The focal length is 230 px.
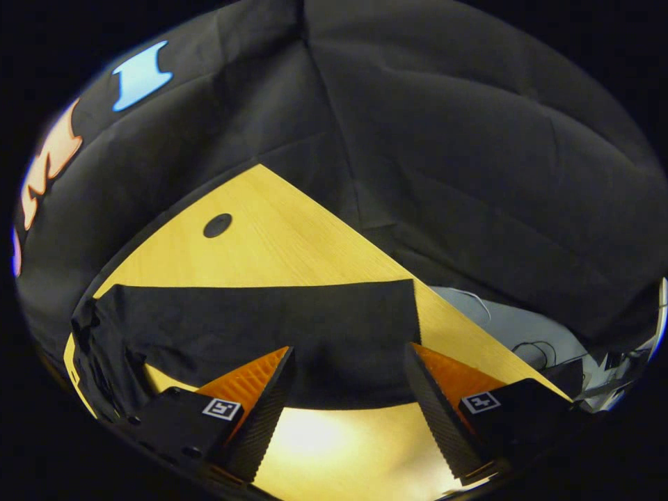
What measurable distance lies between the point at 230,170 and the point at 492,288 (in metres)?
1.02

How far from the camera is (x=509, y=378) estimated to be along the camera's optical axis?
11.1 cm

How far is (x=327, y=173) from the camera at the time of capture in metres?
0.80

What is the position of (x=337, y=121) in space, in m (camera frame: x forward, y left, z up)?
(0.642, -0.008, 0.481)

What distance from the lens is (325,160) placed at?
75.5cm

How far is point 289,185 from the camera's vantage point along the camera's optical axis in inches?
13.19

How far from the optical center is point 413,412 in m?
0.12

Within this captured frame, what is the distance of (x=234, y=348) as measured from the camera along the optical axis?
0.17 meters

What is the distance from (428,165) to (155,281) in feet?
2.27

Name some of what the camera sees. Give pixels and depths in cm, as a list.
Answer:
- table [277, 236]: 25.8 cm

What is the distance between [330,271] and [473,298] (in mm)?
837

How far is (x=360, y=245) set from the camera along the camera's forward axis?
0.739 ft

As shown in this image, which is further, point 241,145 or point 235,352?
point 241,145

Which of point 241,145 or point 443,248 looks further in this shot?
point 443,248

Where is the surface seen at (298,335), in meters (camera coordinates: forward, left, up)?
(0.174, 0.030, -0.078)

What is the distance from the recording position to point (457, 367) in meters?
0.09

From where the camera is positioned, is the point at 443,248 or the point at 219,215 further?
the point at 443,248

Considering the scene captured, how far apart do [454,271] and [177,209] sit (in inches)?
38.91
